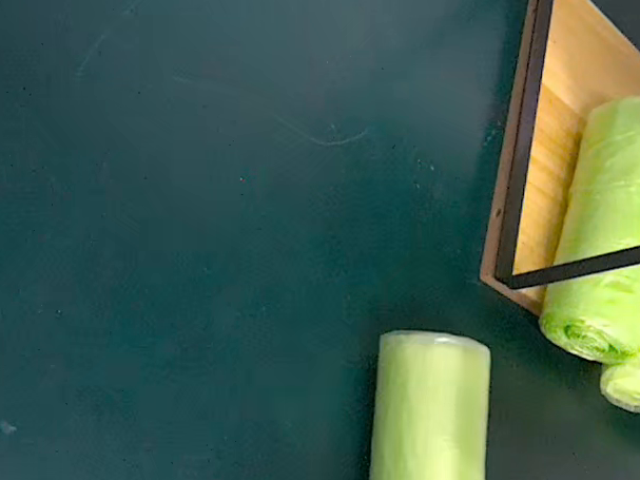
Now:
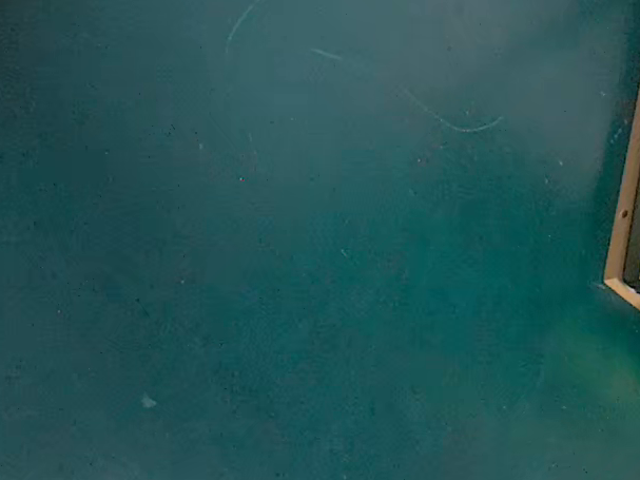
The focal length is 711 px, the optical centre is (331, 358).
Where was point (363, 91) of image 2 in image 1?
[222, 112]
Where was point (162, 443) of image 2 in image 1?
[24, 466]
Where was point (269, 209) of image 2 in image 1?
[128, 234]
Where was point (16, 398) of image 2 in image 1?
out of view
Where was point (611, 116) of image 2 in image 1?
[484, 119]
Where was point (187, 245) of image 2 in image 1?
[42, 274]
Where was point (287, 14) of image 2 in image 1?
[140, 43]
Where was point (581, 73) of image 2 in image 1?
[452, 79]
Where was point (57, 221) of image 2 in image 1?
out of view
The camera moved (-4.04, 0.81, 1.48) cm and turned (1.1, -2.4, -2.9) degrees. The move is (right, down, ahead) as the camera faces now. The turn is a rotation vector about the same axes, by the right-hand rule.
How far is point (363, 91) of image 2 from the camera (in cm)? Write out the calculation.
Same point in image 1: (222, 112)
Lens distortion: small, but non-square pixels can throw off triangulation
Depth ≈ 28.3 cm
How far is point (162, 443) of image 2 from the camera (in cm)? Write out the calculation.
Same point in image 1: (24, 466)
Lens distortion: small, but non-square pixels can throw off triangulation
Depth ≈ 22.7 cm
